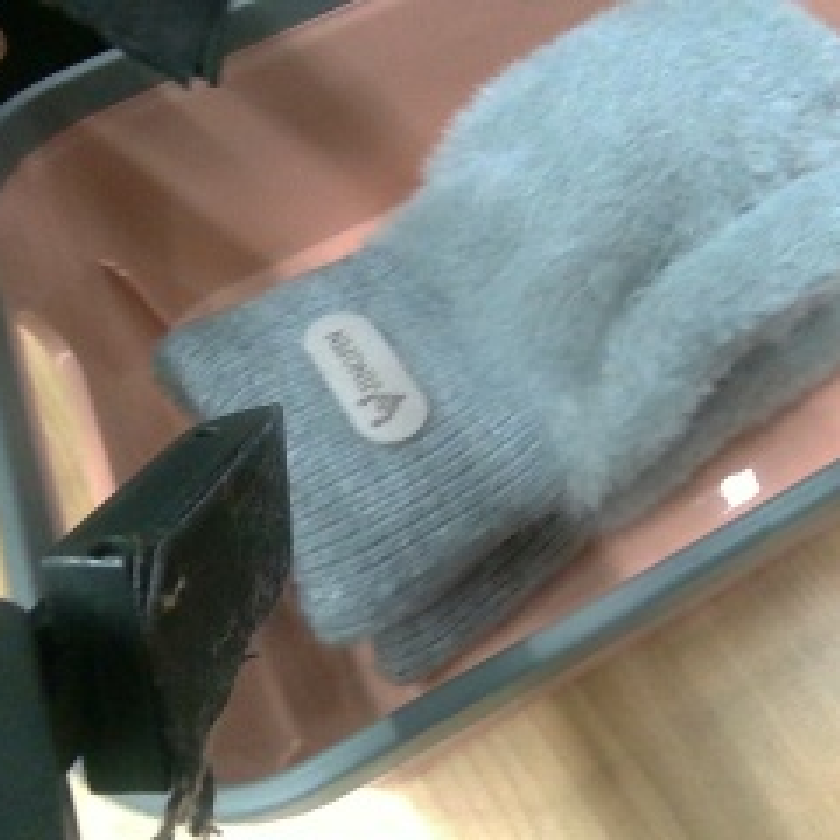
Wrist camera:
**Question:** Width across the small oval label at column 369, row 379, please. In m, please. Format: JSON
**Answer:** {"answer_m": 0.015}

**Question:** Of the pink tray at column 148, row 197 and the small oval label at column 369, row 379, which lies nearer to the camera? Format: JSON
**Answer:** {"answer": "small oval label"}

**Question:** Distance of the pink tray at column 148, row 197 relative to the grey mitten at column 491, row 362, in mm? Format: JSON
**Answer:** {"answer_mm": 135}

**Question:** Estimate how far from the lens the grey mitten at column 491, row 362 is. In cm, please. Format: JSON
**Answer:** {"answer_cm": 16.7}

